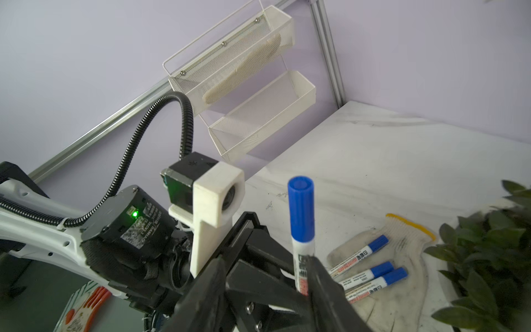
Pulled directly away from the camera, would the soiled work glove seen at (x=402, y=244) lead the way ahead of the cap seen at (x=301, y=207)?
Yes
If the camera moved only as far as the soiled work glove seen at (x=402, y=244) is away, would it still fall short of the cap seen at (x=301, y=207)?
No
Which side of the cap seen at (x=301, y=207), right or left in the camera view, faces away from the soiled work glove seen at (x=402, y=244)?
Left
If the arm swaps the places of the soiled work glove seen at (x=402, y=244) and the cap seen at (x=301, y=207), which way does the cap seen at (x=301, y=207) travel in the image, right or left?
Right
